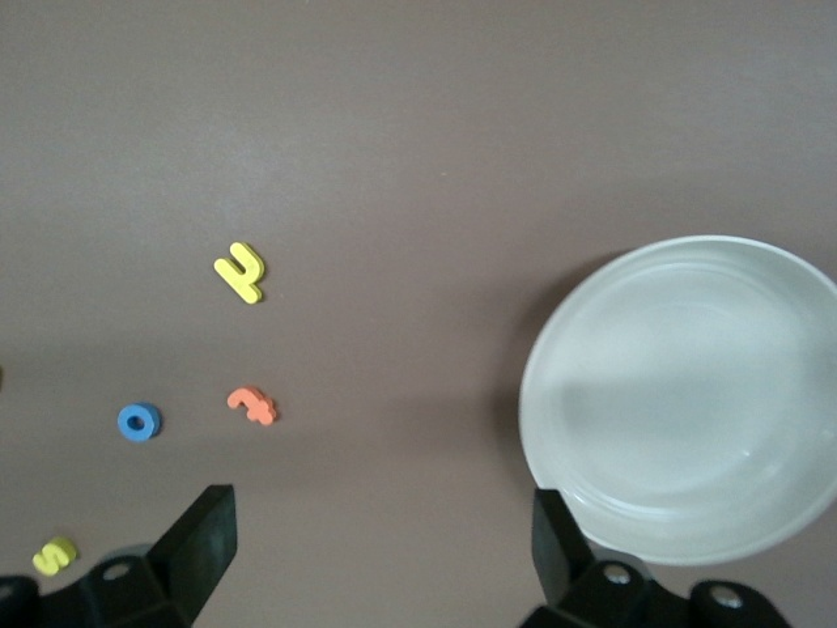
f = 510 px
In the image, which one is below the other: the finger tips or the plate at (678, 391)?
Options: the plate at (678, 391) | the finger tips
the finger tips
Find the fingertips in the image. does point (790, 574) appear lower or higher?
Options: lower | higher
lower
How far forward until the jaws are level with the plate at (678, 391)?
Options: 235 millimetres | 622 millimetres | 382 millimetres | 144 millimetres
144 millimetres
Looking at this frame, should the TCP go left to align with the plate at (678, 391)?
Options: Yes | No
No
